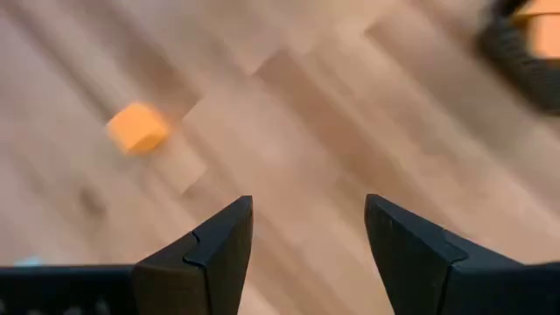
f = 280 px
The distance between the lens and point <81, 244> is two hundred seventy-two millimetres.
The picture puts point <228, 285> at a depth of seventy-five millimetres.
The distance between the lens and point <199, 238> is seventy millimetres.
The distance from the camera to point <429, 86> is two hundred thirty-five millimetres.
A string stretched from point <429, 86> to point <543, 253> would measure one hundred sixty-two millimetres.
